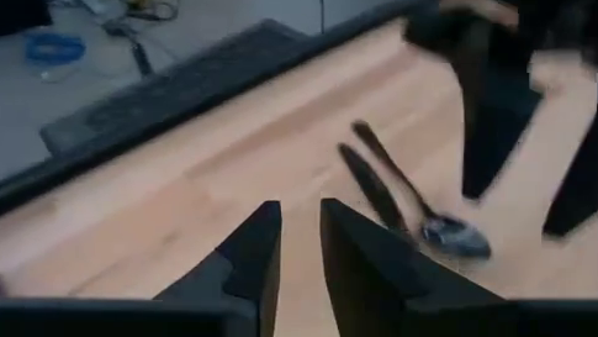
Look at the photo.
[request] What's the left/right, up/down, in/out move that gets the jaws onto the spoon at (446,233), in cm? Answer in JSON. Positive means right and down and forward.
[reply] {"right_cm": 13.1, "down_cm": 11.1, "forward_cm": 17.3}
